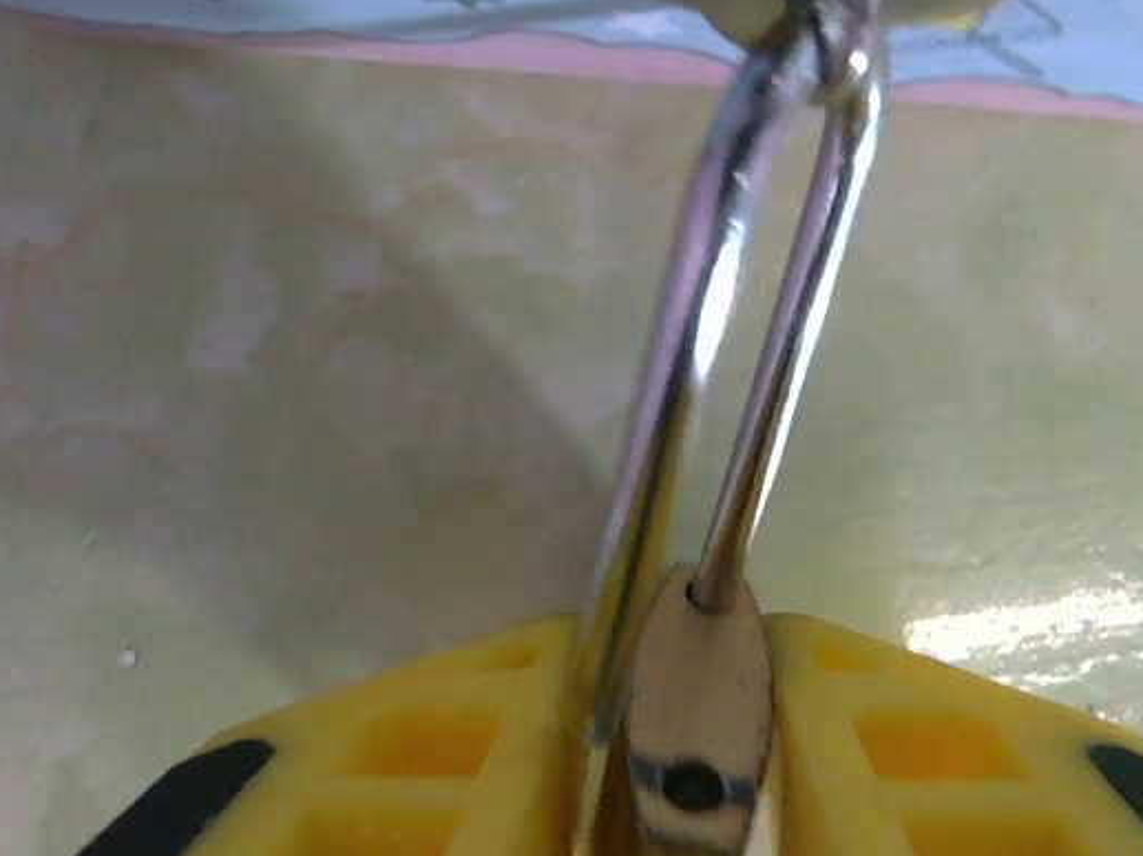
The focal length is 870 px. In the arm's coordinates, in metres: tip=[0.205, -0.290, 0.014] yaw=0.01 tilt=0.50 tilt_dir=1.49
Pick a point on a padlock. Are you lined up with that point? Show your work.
Padlock: at (699, 719)
Going straight down, the gripper lands at: (675, 602)
Offset right in the picture ~ 0.001 m
Offset up in the picture ~ -0.002 m
Picture right, in the arm's axes = (cos(yaw), sin(yaw)) = (cos(0.01), sin(0.01)) = (1.000, 0.010)
Picture up, in the arm's axes = (-sin(yaw), cos(yaw)) = (-0.010, 1.000)
Move = offset right * picture right + offset up * picture up = 0.001 * (1.000, 0.010) + (-0.002) * (-0.010, 1.000) = (0.001, -0.002) m
New position = tip + move = (0.205, -0.290) + (0.001, -0.002) = (0.206, -0.292) m
Length of the move = sqrt(0.001**2 + (-0.002)**2) = 0.002 m
Lined up (within 0.02 m)? 0.002 < 0.02, so yes
